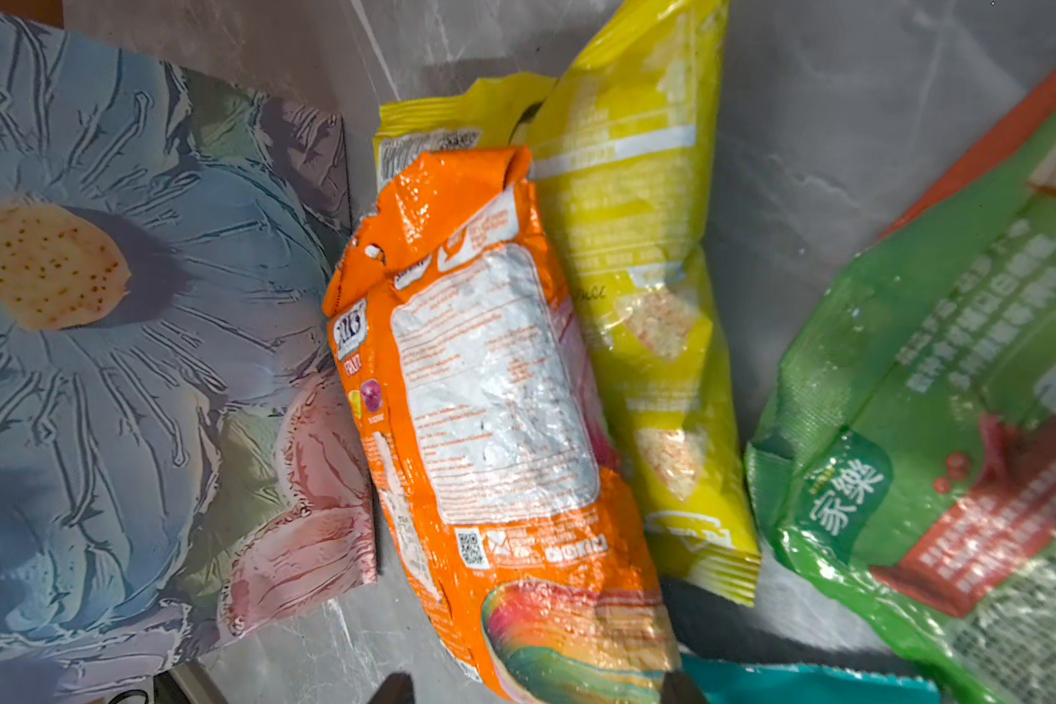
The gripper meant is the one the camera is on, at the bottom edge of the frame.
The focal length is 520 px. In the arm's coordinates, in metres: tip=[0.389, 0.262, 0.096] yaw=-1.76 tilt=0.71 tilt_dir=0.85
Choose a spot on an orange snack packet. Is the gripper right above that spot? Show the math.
Orange snack packet: at (457, 343)
Spot straight below the gripper: (643, 606)
Gap right in the picture ≈ -0.045 m
Gap up in the picture ≈ 0.061 m
Picture right, in the arm's axes = (cos(yaw), sin(yaw)) = (cos(-1.76), sin(-1.76)) = (-0.188, -0.982)
Picture up, in the arm's axes = (-sin(yaw), cos(yaw)) = (0.982, -0.188)
Move = gap right × picture right + gap up × picture up = -0.045 × (-0.188, -0.982) + 0.061 × (0.982, -0.188) = (0.068, 0.033) m
New position = tip + move = (0.389, 0.262) + (0.068, 0.033) = (0.457, 0.295) m
Length of the move = √(0.068² + 0.033²) = 0.076 m
Lined up (within 0.02 m)? 0.076 ≥ 0.02, so no
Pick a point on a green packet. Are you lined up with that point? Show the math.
Green packet: at (1021, 448)
Spot straight below the gripper: (643, 606)
Gap right in the picture ≈ 0.070 m
Gap up in the picture ≈ 0.041 m
Picture right, in the arm's axes = (cos(yaw), sin(yaw)) = (cos(-1.76), sin(-1.76)) = (-0.188, -0.982)
Picture up, in the arm's axes = (-sin(yaw), cos(yaw)) = (0.982, -0.188)
Move = gap right × picture right + gap up × picture up = 0.070 × (-0.188, -0.982) + 0.041 × (0.982, -0.188) = (0.027, -0.076) m
New position = tip + move = (0.389, 0.262) + (0.027, -0.076) = (0.416, 0.186) m
Length of the move = √(0.027² + (-0.076)²) = 0.081 m
Lined up (within 0.02 m)? 0.081 ≥ 0.02, so no
